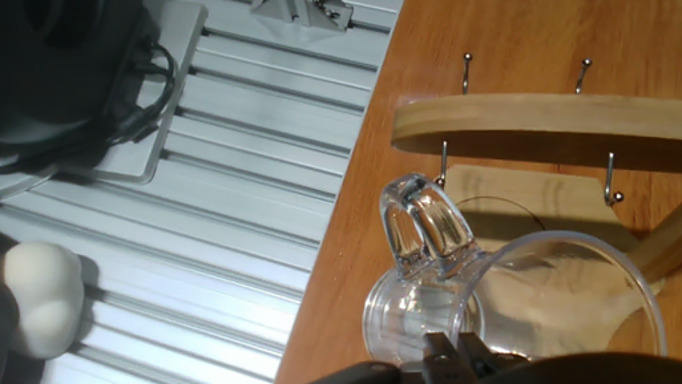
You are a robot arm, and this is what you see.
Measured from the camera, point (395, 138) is 30.3cm away.
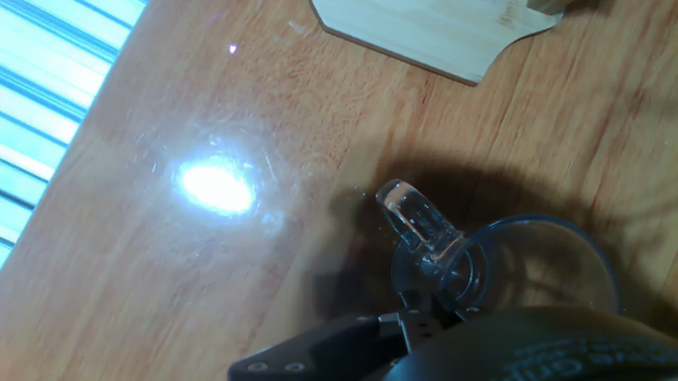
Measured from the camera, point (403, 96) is 35.0cm away.
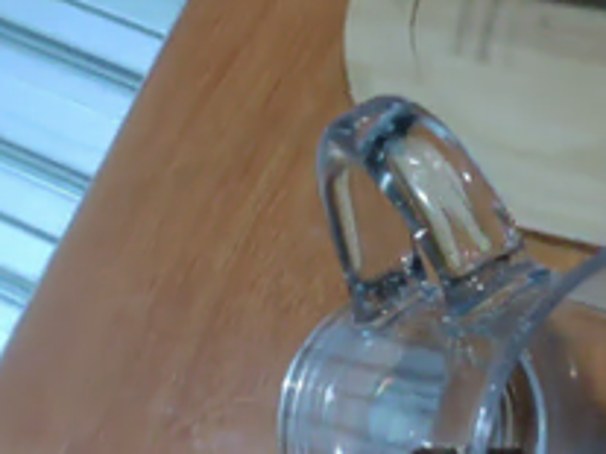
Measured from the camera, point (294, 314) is 46.9cm away.
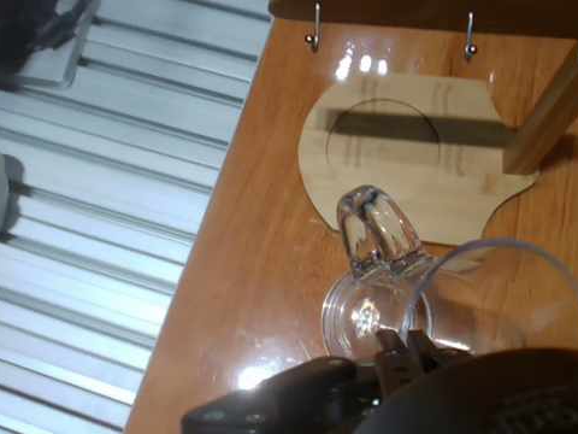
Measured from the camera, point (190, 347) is 44.1cm away.
